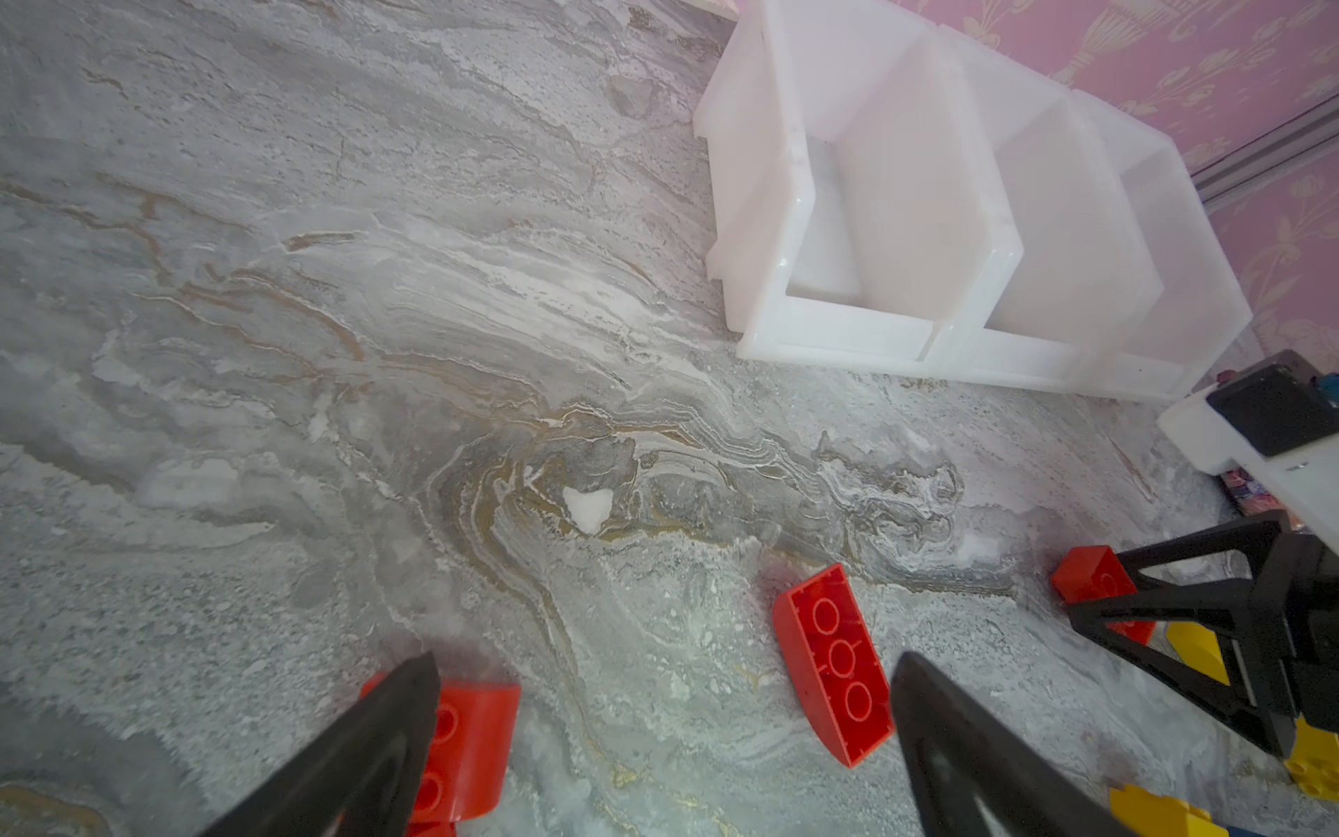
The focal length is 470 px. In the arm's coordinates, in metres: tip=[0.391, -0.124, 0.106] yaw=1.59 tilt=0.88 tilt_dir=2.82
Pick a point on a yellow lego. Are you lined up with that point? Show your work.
Yellow lego: at (1192, 643)
Going straight down, the gripper lands at: (566, 642)
Gap right in the picture ≈ 0.392 m
Gap up in the picture ≈ -0.017 m
Picture right, in the arm's axes = (cos(yaw), sin(yaw)) = (cos(1.59), sin(1.59)) = (-0.019, 1.000)
Picture up, in the arm's axes = (-sin(yaw), cos(yaw)) = (-1.000, -0.019)
Move = gap right × picture right + gap up × picture up = 0.392 × (-0.019, 1.000) + (-0.017) × (-1.000, -0.019) = (0.010, 0.392) m
Target = tip + move = (0.391, -0.124) + (0.010, 0.392) = (0.401, 0.268) m
Length of the move = √(0.010² + 0.392²) = 0.392 m
Lined up (within 0.02 m)? 0.392 ≥ 0.02, so no
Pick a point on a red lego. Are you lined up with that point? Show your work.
Red lego: at (476, 707)
Going straight down, the gripper lands at: (566, 642)
Gap right in the picture ≈ -0.031 m
Gap up in the picture ≈ -0.015 m
Picture right, in the arm's axes = (cos(yaw), sin(yaw)) = (cos(1.59), sin(1.59)) = (-0.019, 1.000)
Picture up, in the arm's axes = (-sin(yaw), cos(yaw)) = (-1.000, -0.019)
Move = gap right × picture right + gap up × picture up = -0.031 × (-0.019, 1.000) + (-0.015) × (-1.000, -0.019) = (0.016, -0.031) m
Target = tip + move = (0.391, -0.124) + (0.016, -0.031) = (0.407, -0.155) m
Length of the move = √(0.016² + (-0.031)²) = 0.035 m
Lined up (within 0.02 m)? 0.035 ≥ 0.02, so no
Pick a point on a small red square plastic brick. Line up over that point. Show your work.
Small red square plastic brick: at (830, 655)
Going straight down, the gripper lands at: (566, 642)
Gap right in the picture ≈ 0.103 m
Gap up in the picture ≈ -0.008 m
Picture right, in the arm's axes = (cos(yaw), sin(yaw)) = (cos(1.59), sin(1.59)) = (-0.019, 1.000)
Picture up, in the arm's axes = (-sin(yaw), cos(yaw)) = (-1.000, -0.019)
Move = gap right × picture right + gap up × picture up = 0.103 × (-0.019, 1.000) + (-0.008) × (-1.000, -0.019) = (0.006, 0.103) m
Target = tip + move = (0.391, -0.124) + (0.006, 0.103) = (0.397, -0.021) m
Length of the move = √(0.006² + 0.103²) = 0.103 m
Lined up to begin with (within 0.02 m)? 0.103 ≥ 0.02, so no
